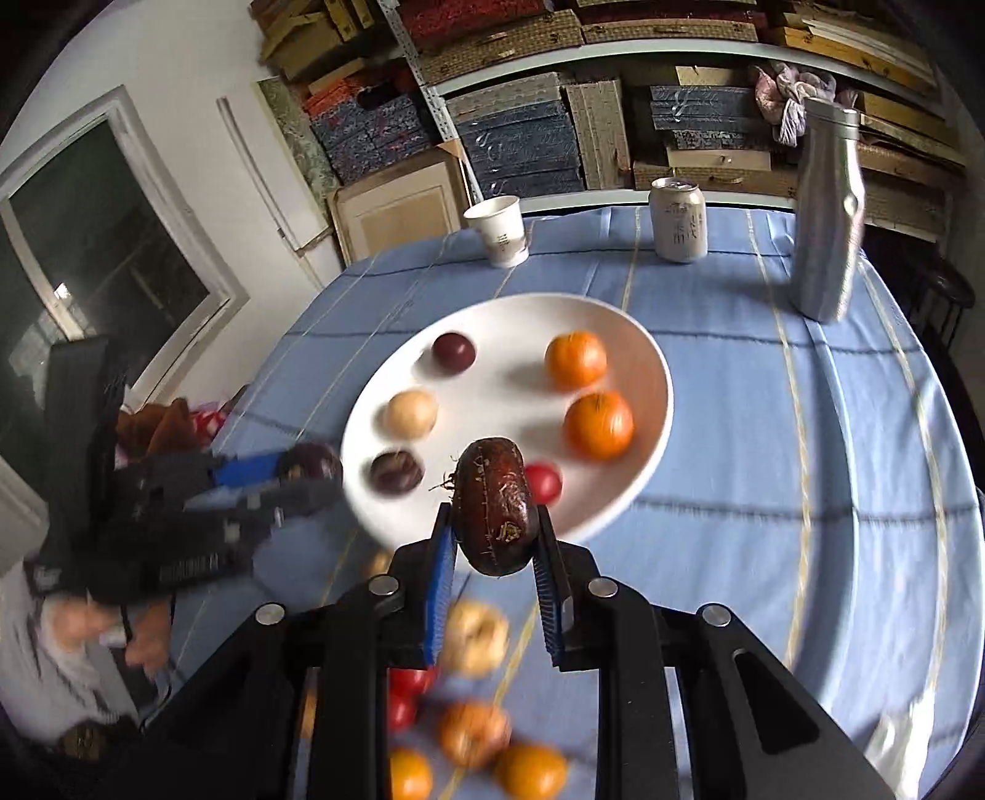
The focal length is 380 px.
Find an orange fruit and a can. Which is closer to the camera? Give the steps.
Orange fruit: at (600, 426), depth ≈ 22.2 cm
Can: at (678, 215), depth ≈ 32.2 cm
Comparison: 22.2 < 32.2
Closer to the camera: orange fruit
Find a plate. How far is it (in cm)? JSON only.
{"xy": [504, 396], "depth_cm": 31.2}
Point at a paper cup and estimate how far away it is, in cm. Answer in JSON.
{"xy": [497, 220], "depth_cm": 41.8}
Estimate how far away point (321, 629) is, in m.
0.068
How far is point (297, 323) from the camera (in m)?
0.577
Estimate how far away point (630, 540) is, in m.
0.213
